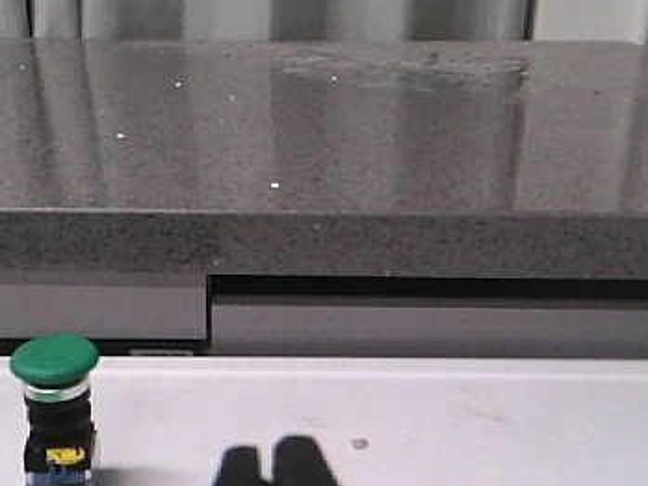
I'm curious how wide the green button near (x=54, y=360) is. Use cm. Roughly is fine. 4 cm, roughly.
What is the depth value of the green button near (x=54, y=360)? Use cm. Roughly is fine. I'd estimate 40 cm.
